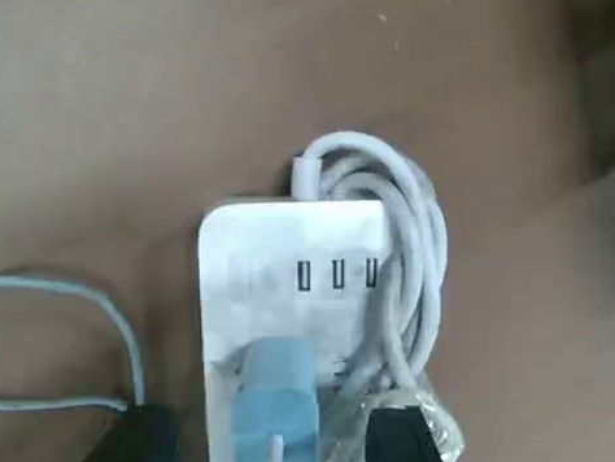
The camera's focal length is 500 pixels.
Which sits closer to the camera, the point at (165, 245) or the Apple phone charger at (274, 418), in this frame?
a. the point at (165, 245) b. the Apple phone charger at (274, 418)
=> b
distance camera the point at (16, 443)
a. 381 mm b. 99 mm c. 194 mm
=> c
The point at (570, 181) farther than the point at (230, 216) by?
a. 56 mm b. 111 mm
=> b
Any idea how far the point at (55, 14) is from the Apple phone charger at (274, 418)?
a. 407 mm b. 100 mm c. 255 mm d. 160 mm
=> d
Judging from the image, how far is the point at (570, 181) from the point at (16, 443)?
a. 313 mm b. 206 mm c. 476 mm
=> a
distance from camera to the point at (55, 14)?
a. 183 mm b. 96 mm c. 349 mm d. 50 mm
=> a
